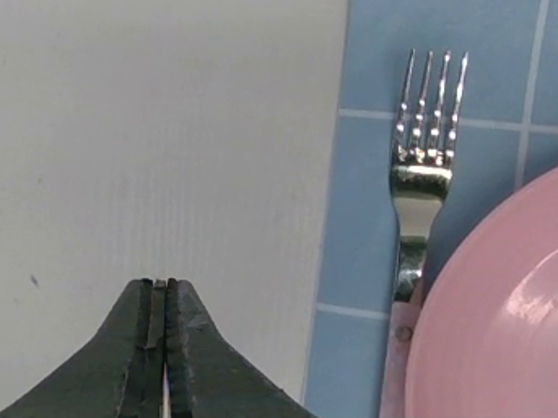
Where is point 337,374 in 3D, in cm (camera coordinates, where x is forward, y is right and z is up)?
(30.4, 2.4, -7.0)

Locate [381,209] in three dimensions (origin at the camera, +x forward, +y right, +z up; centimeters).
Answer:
(30.0, 4.1, 0.0)

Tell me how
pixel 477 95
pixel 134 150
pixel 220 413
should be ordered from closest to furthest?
pixel 220 413
pixel 477 95
pixel 134 150

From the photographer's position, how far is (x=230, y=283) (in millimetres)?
310

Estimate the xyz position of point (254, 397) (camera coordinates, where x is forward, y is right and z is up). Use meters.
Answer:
(0.085, -0.003, -0.022)

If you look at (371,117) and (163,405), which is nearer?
(163,405)

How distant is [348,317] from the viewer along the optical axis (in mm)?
303

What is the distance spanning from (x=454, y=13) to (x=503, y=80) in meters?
0.033

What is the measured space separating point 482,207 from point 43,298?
7.76 inches

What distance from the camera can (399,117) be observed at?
29.6cm

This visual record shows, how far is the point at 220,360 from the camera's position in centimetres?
9.7

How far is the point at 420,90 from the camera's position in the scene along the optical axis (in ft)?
0.968

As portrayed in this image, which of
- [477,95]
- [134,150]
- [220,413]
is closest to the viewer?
[220,413]

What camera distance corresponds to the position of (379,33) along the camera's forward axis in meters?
0.298

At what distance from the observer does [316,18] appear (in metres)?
0.303

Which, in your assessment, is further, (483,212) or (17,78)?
(17,78)

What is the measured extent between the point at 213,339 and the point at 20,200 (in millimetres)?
244

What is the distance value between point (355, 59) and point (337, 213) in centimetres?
6.4

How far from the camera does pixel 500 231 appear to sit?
0.912ft

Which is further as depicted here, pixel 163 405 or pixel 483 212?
pixel 483 212

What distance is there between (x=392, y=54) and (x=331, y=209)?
0.068m

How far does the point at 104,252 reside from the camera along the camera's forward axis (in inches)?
12.51

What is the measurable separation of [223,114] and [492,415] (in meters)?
0.163
